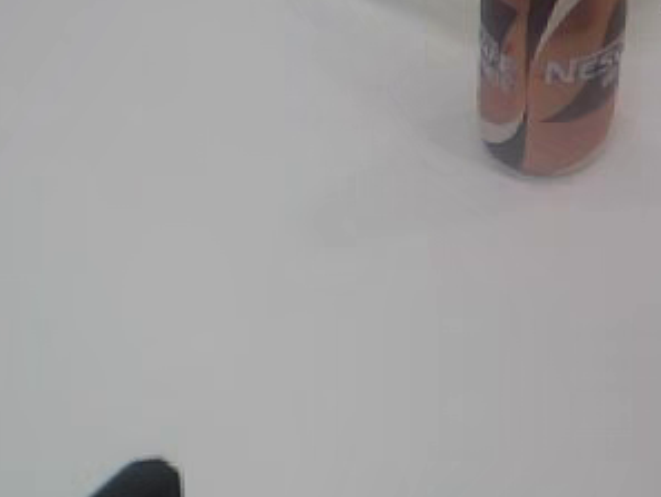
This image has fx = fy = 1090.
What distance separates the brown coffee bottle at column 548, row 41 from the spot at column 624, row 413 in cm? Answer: 13.9 cm.
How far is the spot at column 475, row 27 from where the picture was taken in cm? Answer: 51.9 cm.
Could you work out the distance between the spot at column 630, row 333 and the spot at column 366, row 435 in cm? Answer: 10.8 cm.
